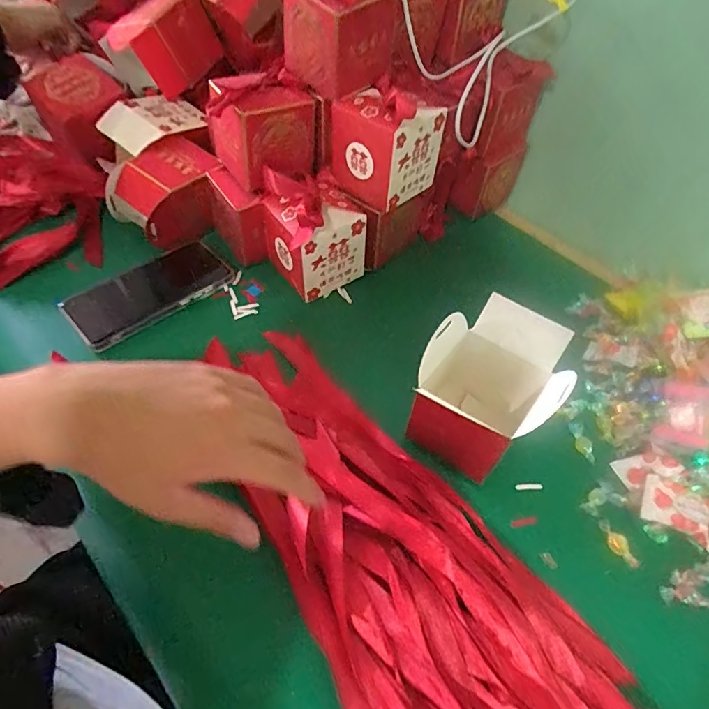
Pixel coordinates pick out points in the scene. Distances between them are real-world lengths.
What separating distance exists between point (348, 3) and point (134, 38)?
0.40 metres

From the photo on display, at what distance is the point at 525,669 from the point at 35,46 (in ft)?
3.12

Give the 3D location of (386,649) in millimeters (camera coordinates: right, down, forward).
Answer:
(22, 200, 320)

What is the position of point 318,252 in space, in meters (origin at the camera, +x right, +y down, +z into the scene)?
(-0.037, -0.106, 0.491)

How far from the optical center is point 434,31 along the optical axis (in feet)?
1.68

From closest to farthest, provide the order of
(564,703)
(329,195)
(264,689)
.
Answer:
(564,703)
(264,689)
(329,195)

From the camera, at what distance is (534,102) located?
56.1cm

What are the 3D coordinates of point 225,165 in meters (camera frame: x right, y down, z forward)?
(-0.154, -0.225, 0.560)

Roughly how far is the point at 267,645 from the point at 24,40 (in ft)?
2.80

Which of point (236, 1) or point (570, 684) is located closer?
point (570, 684)

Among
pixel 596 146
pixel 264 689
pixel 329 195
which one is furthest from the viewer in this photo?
pixel 596 146

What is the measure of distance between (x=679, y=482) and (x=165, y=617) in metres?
0.46

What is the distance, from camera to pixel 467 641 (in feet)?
1.04

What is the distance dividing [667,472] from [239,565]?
38.6 cm

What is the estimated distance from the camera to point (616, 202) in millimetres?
617

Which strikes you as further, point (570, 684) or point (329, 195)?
point (329, 195)

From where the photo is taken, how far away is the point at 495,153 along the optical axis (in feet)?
1.91

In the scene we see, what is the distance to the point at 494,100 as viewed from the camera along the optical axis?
1.710 feet

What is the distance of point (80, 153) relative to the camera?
0.62m

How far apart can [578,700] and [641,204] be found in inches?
22.04

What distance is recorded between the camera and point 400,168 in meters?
0.47

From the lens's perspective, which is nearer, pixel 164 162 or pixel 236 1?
pixel 164 162

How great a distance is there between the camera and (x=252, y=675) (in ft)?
1.30
